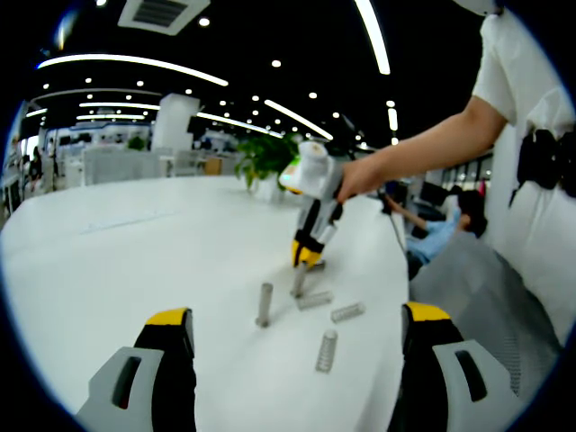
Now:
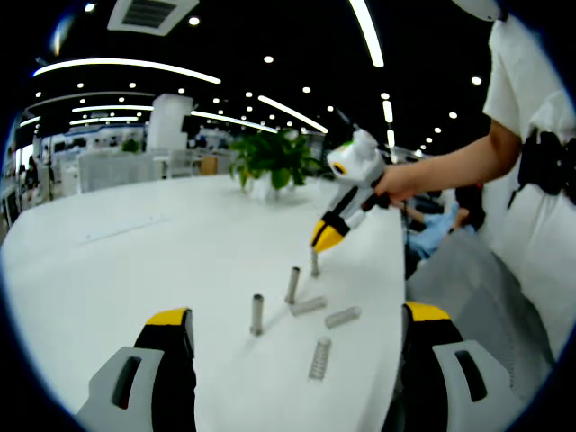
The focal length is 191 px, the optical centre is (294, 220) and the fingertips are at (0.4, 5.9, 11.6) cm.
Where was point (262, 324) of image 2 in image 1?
[268, 316]
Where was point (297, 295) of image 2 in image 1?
[303, 289]
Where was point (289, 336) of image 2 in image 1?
[295, 329]
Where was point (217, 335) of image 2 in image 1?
[221, 326]
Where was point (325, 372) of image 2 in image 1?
[332, 364]
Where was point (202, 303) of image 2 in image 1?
[205, 298]
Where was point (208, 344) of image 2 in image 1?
[212, 335]
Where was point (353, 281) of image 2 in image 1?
[358, 277]
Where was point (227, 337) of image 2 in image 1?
[232, 328]
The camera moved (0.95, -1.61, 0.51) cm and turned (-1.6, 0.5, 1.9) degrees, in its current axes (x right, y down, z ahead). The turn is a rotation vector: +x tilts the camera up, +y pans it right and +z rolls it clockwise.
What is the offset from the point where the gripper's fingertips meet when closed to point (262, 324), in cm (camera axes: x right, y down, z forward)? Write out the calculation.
In image 1: (268, 316)
Lens distortion: too large to triangulate
Depth by eye ≈ 19.3 cm
Right of the camera ≈ -3.6 cm
Down from the camera ≈ 11.9 cm
Offset = (right, down, depth) - fingertips = (-3.6, 11.9, 19.3) - (0.4, 5.9, 11.6) = (-4.0, 6.0, 7.7) cm
Would the fingertips close on that exact spot? no
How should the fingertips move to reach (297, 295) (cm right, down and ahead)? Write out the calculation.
In image 1: (303, 289)
Lens distortion: too large to triangulate
Depth by eye ≈ 27.6 cm
Right of the camera ≈ 0.5 cm
Down from the camera ≈ 11.5 cm
Offset = (right, down, depth) - fingertips = (0.5, 11.5, 27.6) - (0.4, 5.9, 11.6) = (0.1, 5.6, 16.0) cm
Would the fingertips close on that exact spot? no
